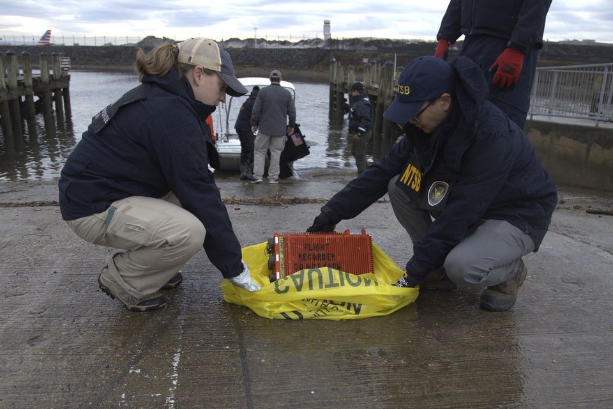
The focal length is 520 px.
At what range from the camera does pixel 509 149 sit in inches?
106

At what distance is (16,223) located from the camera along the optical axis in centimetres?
430

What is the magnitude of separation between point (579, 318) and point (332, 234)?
1482 mm

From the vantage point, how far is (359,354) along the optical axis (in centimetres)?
254

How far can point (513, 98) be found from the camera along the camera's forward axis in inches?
132

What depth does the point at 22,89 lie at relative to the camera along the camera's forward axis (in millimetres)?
19203

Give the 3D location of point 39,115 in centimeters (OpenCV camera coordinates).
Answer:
(-1319, -437, 2566)

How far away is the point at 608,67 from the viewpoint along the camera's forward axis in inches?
342

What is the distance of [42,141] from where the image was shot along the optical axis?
18.0m

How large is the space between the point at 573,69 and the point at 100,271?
9.46 m

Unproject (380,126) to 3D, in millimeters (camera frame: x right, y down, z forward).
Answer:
(2810, -2955, 19594)

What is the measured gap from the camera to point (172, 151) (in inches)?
99.0

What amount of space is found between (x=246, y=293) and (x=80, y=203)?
38.9 inches

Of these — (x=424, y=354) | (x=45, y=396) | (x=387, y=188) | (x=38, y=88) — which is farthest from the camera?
(x=38, y=88)

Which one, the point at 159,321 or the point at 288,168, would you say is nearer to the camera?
the point at 159,321

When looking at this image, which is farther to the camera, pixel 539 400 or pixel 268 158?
pixel 268 158

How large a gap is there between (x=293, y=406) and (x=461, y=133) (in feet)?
5.09

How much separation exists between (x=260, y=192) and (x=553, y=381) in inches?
242

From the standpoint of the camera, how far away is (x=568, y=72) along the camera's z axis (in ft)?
31.0

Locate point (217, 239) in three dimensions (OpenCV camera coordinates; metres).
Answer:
(-0.47, 0.18, 2.73)

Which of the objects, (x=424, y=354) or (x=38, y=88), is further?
(x=38, y=88)

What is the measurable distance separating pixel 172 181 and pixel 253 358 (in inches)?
37.6

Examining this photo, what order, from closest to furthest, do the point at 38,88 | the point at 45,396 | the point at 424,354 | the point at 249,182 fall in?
the point at 45,396
the point at 424,354
the point at 249,182
the point at 38,88
